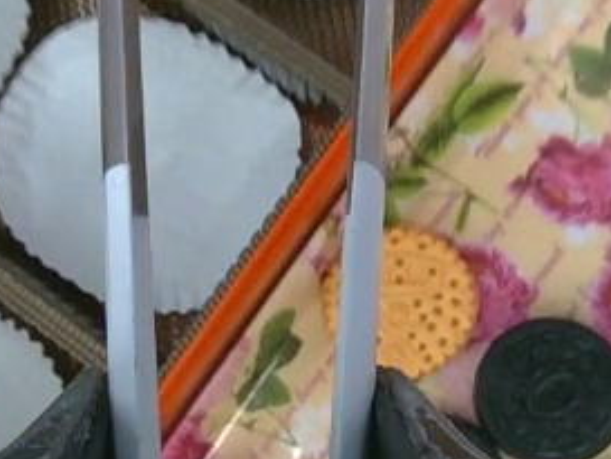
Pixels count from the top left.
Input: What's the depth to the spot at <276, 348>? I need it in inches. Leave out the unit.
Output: 12.4
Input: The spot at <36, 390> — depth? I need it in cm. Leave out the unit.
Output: 31.1
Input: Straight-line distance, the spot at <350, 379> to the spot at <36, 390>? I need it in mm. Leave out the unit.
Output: 204
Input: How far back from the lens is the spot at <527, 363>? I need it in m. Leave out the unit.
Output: 0.296
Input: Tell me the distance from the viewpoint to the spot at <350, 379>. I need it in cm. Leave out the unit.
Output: 13.2
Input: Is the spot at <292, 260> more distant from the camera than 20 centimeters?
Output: Yes
